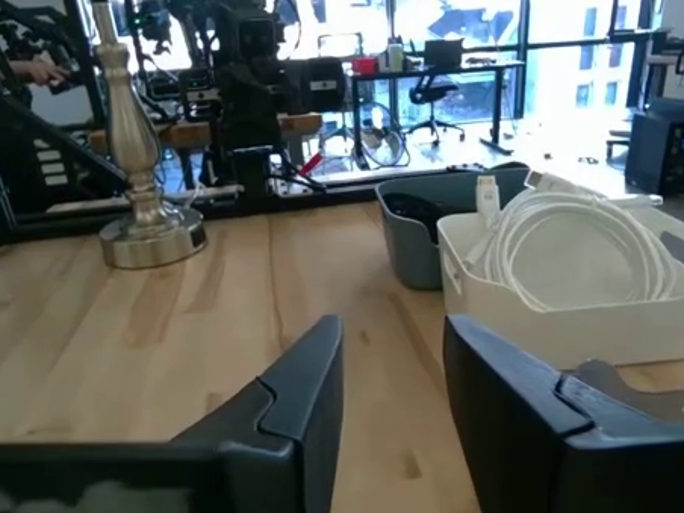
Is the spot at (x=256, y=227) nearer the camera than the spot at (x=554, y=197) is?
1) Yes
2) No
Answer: 2) No
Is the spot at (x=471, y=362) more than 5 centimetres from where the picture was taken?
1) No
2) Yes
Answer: 2) Yes
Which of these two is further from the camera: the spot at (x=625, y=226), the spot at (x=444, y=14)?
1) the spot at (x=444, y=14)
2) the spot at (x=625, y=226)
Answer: 1) the spot at (x=444, y=14)
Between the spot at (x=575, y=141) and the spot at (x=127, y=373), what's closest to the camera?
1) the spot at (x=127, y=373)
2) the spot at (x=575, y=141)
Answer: 1) the spot at (x=127, y=373)
